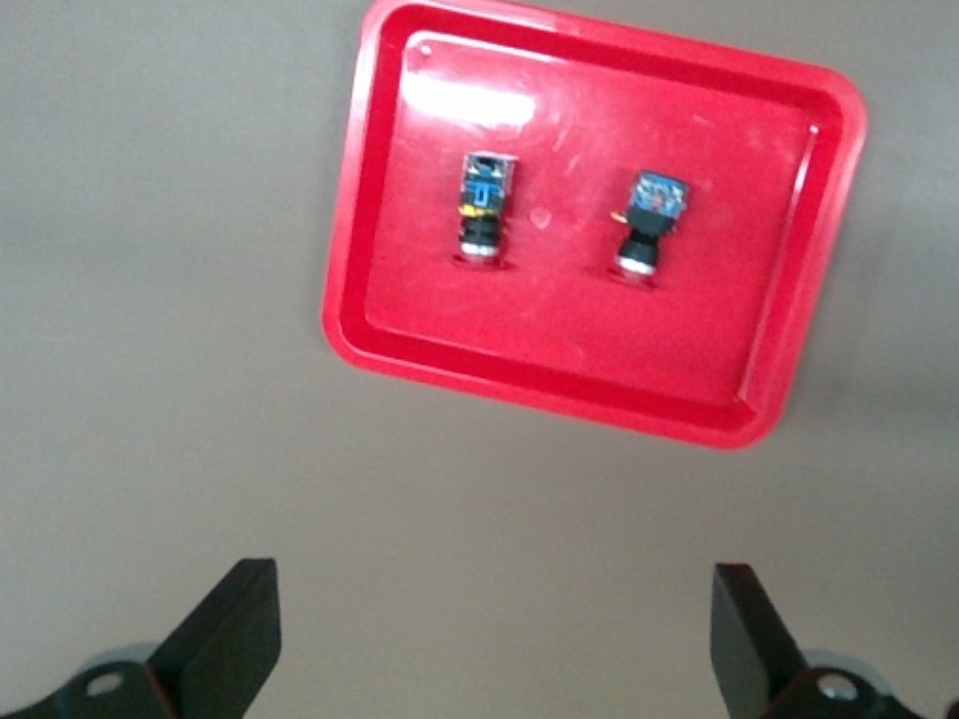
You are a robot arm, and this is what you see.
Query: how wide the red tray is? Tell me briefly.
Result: Something like 33.3 cm.
